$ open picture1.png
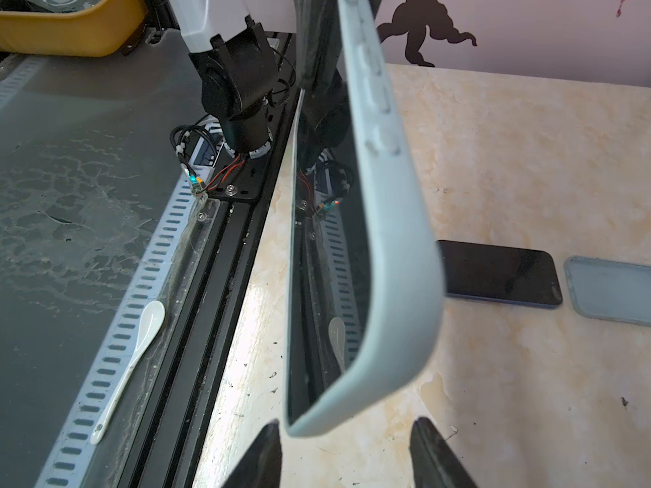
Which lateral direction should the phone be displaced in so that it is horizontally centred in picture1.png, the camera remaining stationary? left
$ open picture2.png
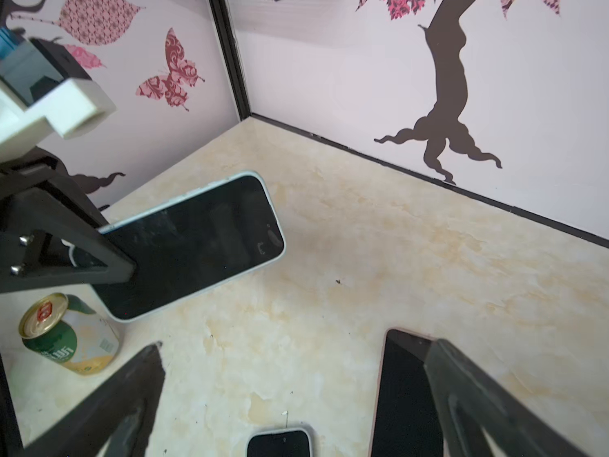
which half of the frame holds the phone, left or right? left
